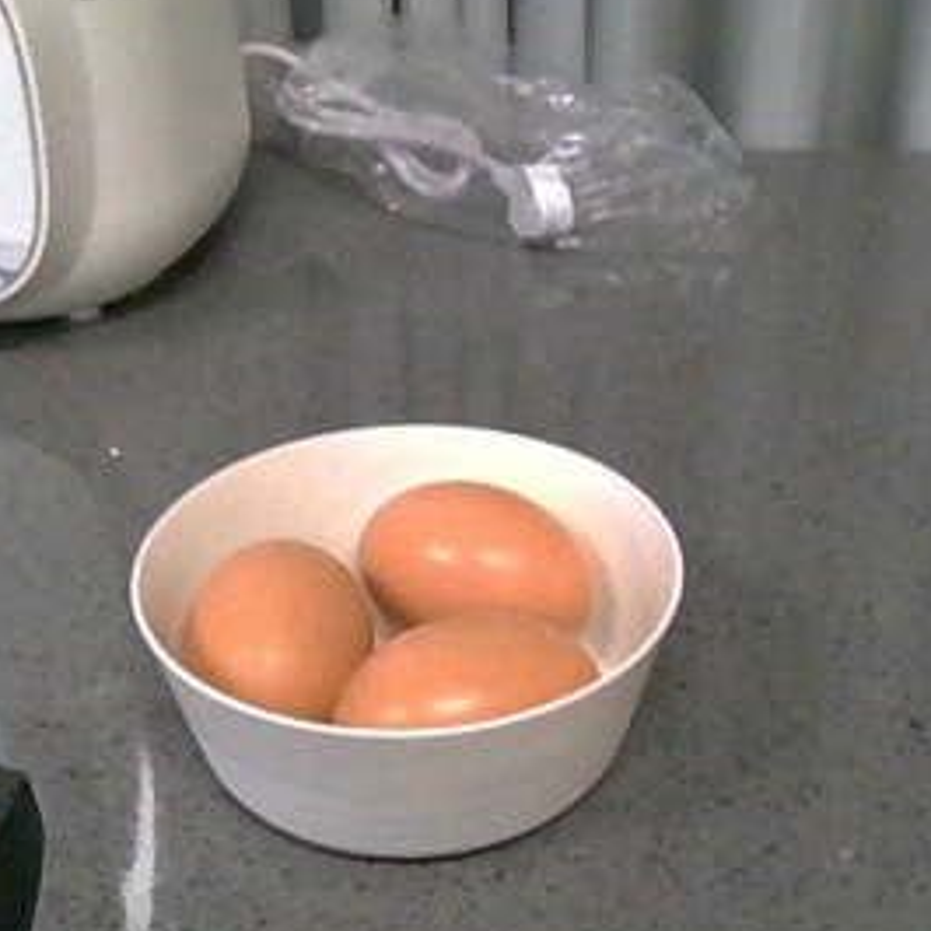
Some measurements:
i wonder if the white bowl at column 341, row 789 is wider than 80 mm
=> yes
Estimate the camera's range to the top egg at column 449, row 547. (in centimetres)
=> 32.3 cm from the camera.
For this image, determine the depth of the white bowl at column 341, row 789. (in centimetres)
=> About 26.6 cm.
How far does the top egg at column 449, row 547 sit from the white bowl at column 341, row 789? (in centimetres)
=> 7.5 cm
